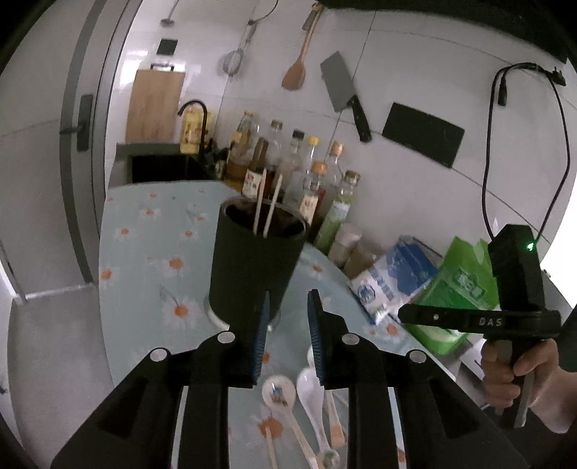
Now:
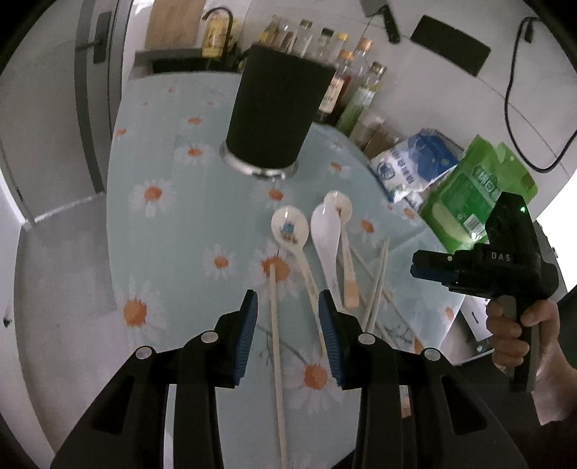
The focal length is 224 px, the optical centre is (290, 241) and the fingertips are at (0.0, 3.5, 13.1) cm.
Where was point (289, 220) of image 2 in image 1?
[277, 386]
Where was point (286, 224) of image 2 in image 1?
[275, 390]
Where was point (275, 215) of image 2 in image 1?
[265, 386]
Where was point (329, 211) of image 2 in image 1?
[311, 378]
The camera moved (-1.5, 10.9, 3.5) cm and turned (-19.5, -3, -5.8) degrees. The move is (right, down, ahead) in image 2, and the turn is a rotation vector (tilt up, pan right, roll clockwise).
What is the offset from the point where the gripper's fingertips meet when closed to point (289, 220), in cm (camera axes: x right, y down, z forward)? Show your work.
In image 1: (277, 386)
Lens distortion: too large to triangulate
Depth by eye ≈ 23.9 cm
Right of the camera = (x − centre x) × depth ÷ focal length = (289 − 290) × 23.9 ÷ 224 = -0.1 cm
Down from the camera = (y − centre y) × depth ÷ focal length = (220 − 241) × 23.9 ÷ 224 = -2.2 cm
Offset = (right, down, depth) − fingertips = (-0.1, -2.2, 23.9) − (0.0, 3.5, 13.1) = (-0.1, -5.7, 10.8) cm
If I closed now, would that point be between the fingertips? no
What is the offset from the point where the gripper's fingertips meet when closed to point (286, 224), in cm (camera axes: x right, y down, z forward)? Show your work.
In image 1: (275, 390)
Lens distortion: too large to triangulate
Depth by eye ≈ 24.0 cm
Right of the camera = (x − centre x) × depth ÷ focal length = (286 − 290) × 24.0 ÷ 224 = -0.4 cm
Down from the camera = (y − centre y) × depth ÷ focal length = (224 − 241) × 24.0 ÷ 224 = -1.8 cm
Offset = (right, down, depth) − fingertips = (-0.4, -1.8, 24.0) − (0.0, 3.5, 13.1) = (-0.4, -5.3, 10.9) cm
If I closed now, would that point be between the fingertips? no
